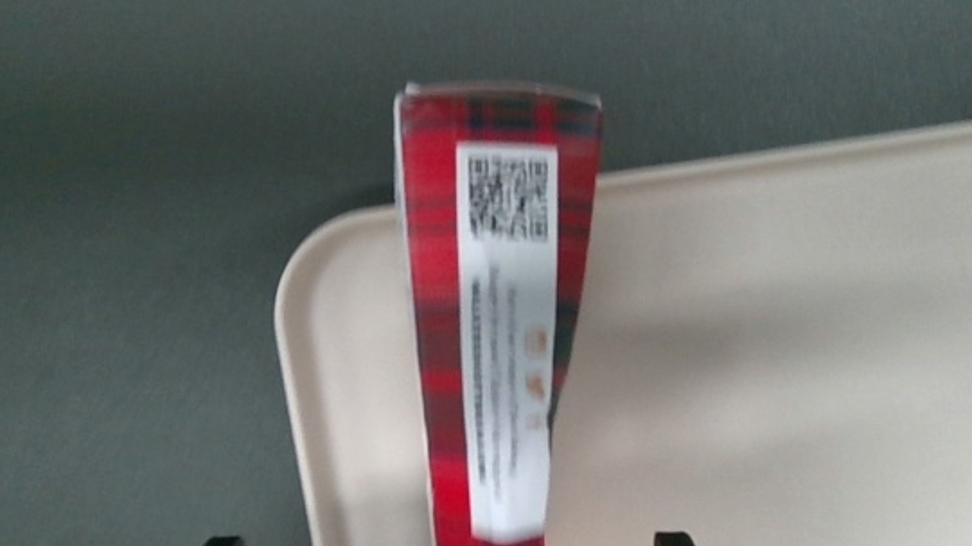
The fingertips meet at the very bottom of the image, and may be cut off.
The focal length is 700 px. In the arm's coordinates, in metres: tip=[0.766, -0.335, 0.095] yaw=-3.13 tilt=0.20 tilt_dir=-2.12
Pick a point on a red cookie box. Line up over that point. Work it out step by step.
Red cookie box: pixel (503, 236)
Going straight down, the gripper lands at: (445, 539)
Error right in the image ~ 0.010 m
Error up in the image ~ 0.066 m
Image right, in the arm's axes = (cos(yaw), sin(yaw)) = (cos(-3.13), sin(-3.13)) = (-1.000, -0.012)
Image up, in the arm's axes = (-sin(yaw), cos(yaw)) = (0.012, -1.000)
Move = error right * image right + error up * image up = 0.010 * (-1.000, -0.012) + 0.066 * (0.012, -1.000) = (-0.009, -0.066) m
New position = tip + move = (0.766, -0.335) + (-0.009, -0.066) = (0.757, -0.401) m
Distance to move = sqrt((-0.009)**2 + (-0.066)**2) = 0.067 m
Lined up before the move (within 0.02 m)? 0.067 >= 0.02, so no
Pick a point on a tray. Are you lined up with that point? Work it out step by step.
Tray: pixel (816, 378)
Going straight down, the gripper lands at: (445, 539)
Error right in the image ~ 0.142 m
Error up in the image ~ 0.027 m
Image right, in the arm's axes = (cos(yaw), sin(yaw)) = (cos(-3.13), sin(-3.13)) = (-1.000, -0.012)
Image up, in the arm's axes = (-sin(yaw), cos(yaw)) = (0.012, -1.000)
Move = error right * image right + error up * image up = 0.142 * (-1.000, -0.012) + 0.027 * (0.012, -1.000) = (-0.142, -0.029) m
New position = tip + move = (0.766, -0.335) + (-0.142, -0.029) = (0.624, -0.364) m
Distance to move = sqrt((-0.142)**2 + (-0.029)**2) = 0.145 m
Lined up (within 0.02 m)? 0.145 >= 0.02, so no
